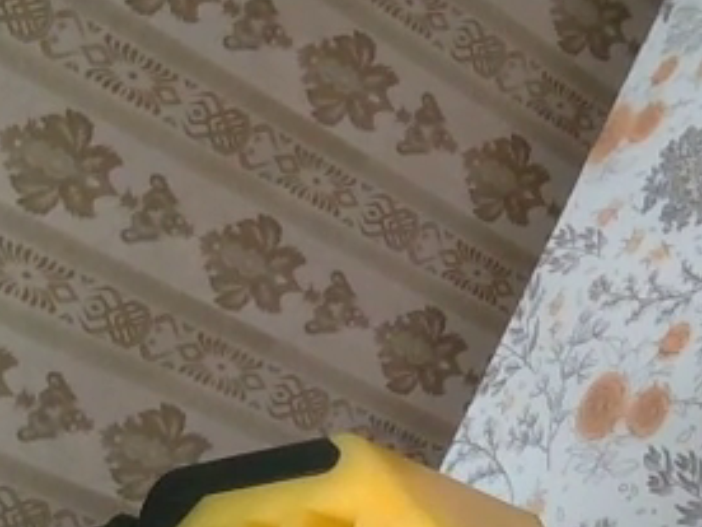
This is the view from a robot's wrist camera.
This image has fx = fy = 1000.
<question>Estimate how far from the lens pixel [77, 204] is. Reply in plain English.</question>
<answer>From where the picture was taken, pixel [77, 204] is about 65.2 cm away.</answer>
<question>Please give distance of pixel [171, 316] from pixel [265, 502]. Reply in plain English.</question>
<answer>The segment joining pixel [171, 316] and pixel [265, 502] has a length of 54.8 cm.</answer>
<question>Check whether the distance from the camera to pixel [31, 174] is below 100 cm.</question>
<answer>Yes.</answer>
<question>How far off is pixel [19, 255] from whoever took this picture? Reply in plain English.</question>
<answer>Seen from the camera, pixel [19, 255] lies at a depth of 64.3 cm.</answer>
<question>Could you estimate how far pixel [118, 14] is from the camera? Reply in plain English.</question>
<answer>In this image, the depth of pixel [118, 14] is roughly 65.5 cm.</answer>
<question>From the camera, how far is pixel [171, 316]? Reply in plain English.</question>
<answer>From the lens, pixel [171, 316] is about 67.1 cm away.</answer>
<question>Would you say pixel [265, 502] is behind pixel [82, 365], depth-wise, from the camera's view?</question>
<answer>No.</answer>
